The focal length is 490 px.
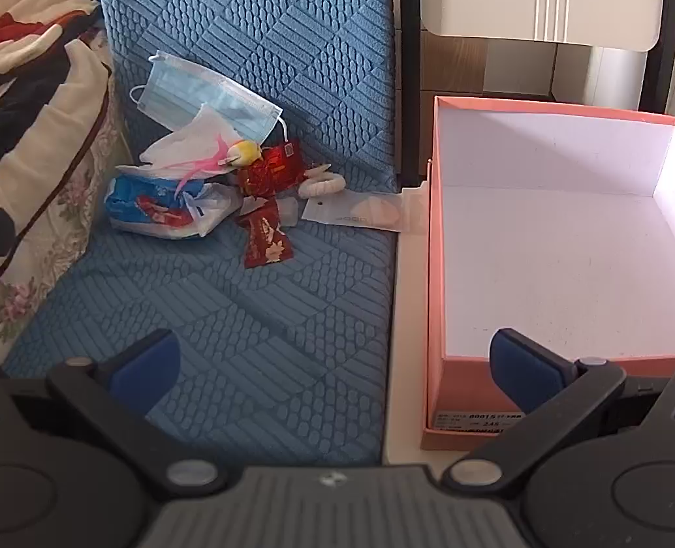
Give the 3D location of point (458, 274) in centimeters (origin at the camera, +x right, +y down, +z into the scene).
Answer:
(11.6, 0.2, 45.7)

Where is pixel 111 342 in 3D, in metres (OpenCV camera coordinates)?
(-0.208, 0.068, 0.412)

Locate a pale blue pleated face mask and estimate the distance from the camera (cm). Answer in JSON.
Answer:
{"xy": [202, 96], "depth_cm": 51.4}

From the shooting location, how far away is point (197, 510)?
5.2 cm

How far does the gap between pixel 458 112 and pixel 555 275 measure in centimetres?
19.8

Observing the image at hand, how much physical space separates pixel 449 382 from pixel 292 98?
365mm

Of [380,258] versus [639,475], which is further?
[380,258]

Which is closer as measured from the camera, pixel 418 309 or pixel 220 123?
pixel 418 309

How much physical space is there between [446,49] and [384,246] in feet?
1.999

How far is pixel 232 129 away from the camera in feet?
1.760

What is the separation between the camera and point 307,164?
1.830ft

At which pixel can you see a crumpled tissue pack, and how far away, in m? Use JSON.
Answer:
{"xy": [161, 205], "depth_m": 0.494}

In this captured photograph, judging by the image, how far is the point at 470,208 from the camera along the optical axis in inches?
20.51

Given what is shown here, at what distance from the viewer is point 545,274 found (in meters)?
0.452

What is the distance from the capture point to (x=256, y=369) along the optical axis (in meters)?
0.390

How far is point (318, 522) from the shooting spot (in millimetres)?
51

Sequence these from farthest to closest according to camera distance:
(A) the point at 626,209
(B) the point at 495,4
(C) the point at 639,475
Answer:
1. (A) the point at 626,209
2. (B) the point at 495,4
3. (C) the point at 639,475

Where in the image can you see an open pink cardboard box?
(621, 359)

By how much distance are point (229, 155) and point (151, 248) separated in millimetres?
134

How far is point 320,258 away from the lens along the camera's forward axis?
1.578 feet
